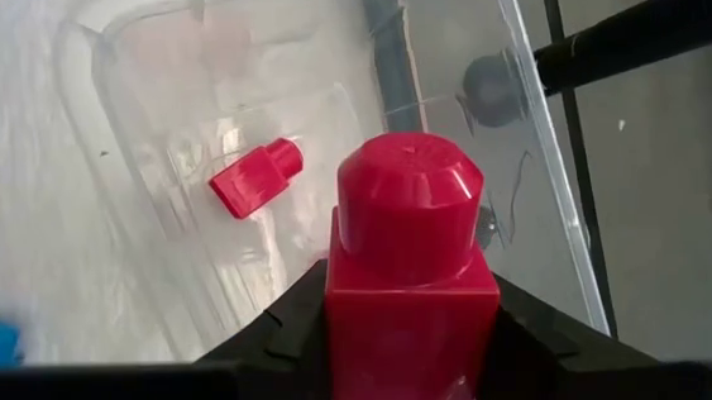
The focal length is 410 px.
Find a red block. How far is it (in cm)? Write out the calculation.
Position in the image: (407, 284)
Endpoints: (325, 286), (497, 286)
Apparent size = 497 - 325 = 172 px
Real size ≈ 3.2 cm
Depth = focal length · real size / apparent size = 410 · 3.2 / 172 = 7.6 cm
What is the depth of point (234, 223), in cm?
28.8
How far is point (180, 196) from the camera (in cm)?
27.5
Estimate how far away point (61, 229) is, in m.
0.250
